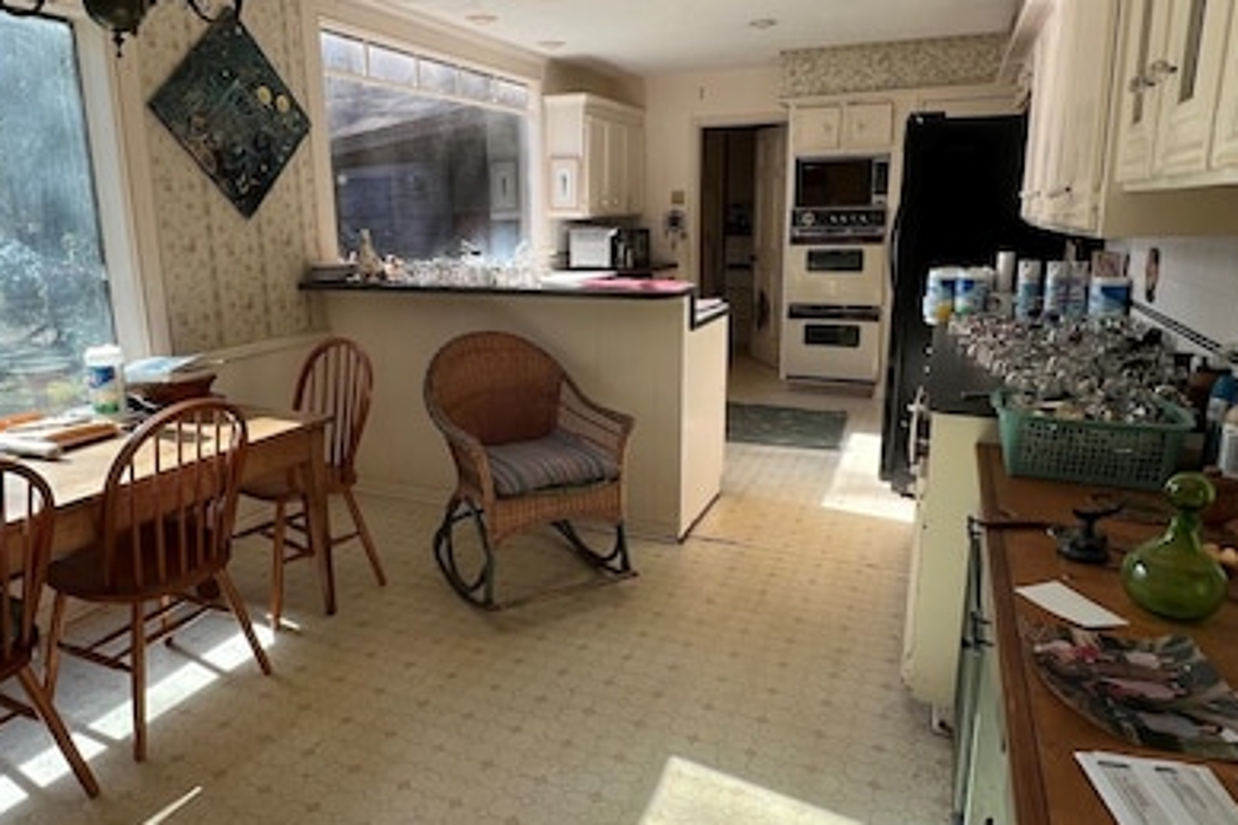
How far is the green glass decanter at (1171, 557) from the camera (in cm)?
114.3
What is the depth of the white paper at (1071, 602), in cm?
118.0
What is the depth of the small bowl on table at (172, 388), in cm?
285.9
